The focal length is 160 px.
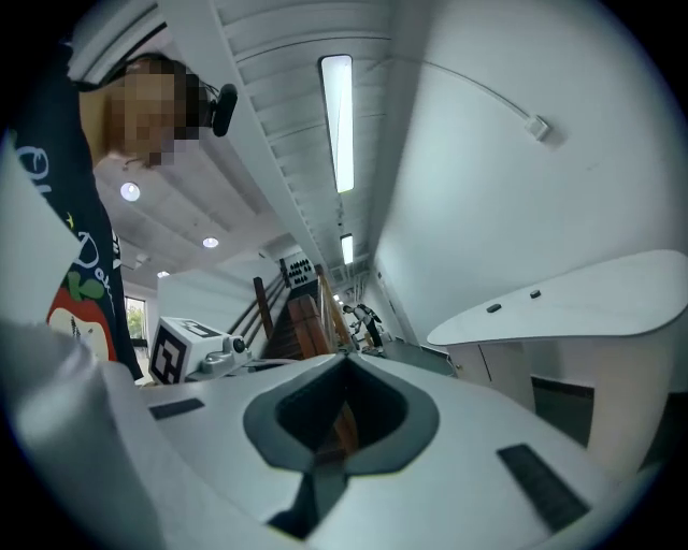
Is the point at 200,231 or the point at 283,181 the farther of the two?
the point at 200,231

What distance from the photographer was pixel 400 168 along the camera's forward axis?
1.476 m

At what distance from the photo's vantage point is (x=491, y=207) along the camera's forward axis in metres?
0.744

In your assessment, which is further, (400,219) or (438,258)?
(400,219)

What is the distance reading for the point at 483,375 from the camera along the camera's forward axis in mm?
576

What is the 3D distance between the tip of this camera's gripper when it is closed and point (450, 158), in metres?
1.348

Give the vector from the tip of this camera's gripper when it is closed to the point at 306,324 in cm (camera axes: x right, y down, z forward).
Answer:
(-25.6, 28.9, 92.3)

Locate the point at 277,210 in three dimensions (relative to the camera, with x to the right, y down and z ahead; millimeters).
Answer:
(-795, -740, 1720)

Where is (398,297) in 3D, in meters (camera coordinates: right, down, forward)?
(1.107, 0.500, 3.341)

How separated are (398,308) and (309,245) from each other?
2.454 m

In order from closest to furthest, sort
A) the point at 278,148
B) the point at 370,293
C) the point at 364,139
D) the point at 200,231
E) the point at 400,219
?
the point at 278,148 → the point at 364,139 → the point at 400,219 → the point at 200,231 → the point at 370,293

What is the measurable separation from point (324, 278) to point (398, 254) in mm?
1629

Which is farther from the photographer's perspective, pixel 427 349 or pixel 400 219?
pixel 427 349

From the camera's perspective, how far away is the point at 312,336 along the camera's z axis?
1.006 meters

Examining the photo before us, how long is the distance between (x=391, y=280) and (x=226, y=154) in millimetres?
3683

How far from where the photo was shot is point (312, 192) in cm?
198.7

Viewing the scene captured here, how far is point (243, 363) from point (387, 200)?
235.1cm

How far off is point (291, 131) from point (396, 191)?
1310mm

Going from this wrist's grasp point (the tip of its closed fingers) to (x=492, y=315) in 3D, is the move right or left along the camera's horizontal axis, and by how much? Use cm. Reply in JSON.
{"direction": "right", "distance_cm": 76.2}

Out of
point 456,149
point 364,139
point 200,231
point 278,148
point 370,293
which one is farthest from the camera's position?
point 370,293

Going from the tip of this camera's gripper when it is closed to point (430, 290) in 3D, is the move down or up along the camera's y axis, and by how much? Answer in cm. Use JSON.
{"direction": "down", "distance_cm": 16.2}

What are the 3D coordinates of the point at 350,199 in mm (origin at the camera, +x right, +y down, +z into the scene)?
(70, -1154, 2367)

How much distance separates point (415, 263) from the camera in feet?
6.735

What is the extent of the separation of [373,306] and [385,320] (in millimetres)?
640

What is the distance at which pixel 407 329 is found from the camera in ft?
11.433

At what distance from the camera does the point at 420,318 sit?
2529 mm

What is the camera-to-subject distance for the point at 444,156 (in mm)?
900
